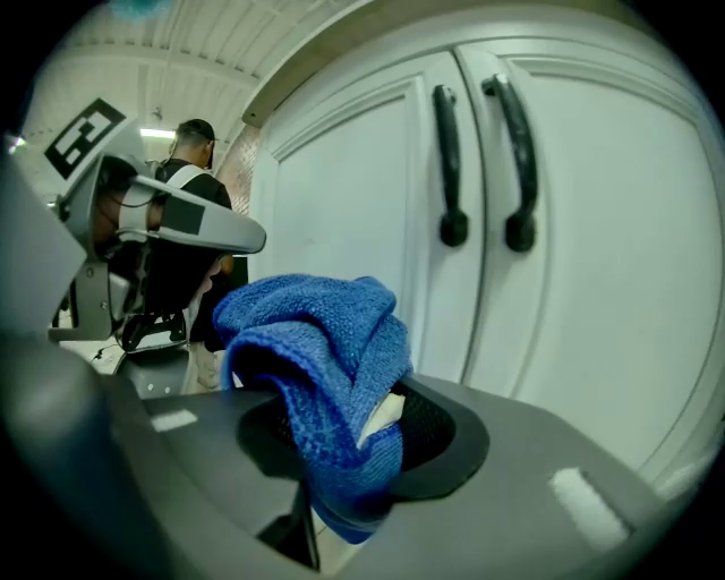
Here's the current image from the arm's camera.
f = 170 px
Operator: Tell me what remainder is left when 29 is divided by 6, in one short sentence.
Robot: The remainder is 5.
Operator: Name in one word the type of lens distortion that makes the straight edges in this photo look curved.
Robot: Fisheye
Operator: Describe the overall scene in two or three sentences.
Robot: A gripper holds a bunched blue cloth in front of a pair of pale cabinet doors with dark handles. On the left is a piece of mechanical equipment with a black-and-white square marker near it. Behind it, a person in a dark cap and dark top stands facing away under a light-coloured ceiling.
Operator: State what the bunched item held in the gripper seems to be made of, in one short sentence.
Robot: It seems to be made of soft, fuzzy fabric like terry towelling.
Operator: If I'm looking through this camera, how far away is the handles located at 450,159? In cm, please. Roughly is fine. Answer in a sentence.
Robot: The handles located at 450,159 lie at roughly 7 centimetres from the camera.
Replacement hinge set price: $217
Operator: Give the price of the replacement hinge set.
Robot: It is $217.
